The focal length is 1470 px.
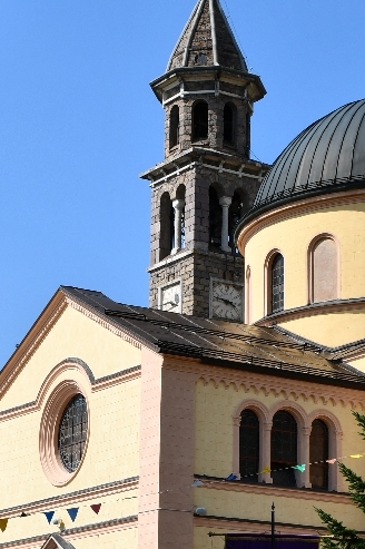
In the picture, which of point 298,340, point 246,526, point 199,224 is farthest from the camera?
point 199,224

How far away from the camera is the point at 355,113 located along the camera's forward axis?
43.0 m

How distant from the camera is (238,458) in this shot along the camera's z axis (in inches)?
1368

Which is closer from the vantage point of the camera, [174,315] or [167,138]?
[174,315]

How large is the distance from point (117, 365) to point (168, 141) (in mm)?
26696

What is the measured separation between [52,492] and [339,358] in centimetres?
839

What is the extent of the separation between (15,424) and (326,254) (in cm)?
988

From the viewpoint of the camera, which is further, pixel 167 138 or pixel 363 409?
pixel 167 138

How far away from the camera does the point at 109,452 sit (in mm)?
35960

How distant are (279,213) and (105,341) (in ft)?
25.9

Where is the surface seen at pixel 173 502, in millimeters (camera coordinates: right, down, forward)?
(-210, 5217, 33356)

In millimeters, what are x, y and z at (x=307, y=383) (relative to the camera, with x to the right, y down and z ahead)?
(3095, 2693, 36302)

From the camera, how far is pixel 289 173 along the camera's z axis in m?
42.7

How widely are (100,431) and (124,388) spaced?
4.78 feet

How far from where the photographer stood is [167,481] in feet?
110

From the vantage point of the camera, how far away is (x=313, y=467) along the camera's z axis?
35958mm

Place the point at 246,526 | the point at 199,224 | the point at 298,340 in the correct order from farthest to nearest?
the point at 199,224, the point at 298,340, the point at 246,526

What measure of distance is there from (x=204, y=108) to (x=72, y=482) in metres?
27.1

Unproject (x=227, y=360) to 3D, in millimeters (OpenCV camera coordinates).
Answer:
(1071, 2032, 34856)

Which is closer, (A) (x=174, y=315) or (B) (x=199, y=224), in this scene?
(A) (x=174, y=315)

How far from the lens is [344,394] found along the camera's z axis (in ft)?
121

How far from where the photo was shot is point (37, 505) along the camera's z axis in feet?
126

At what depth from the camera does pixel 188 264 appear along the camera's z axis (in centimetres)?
6119
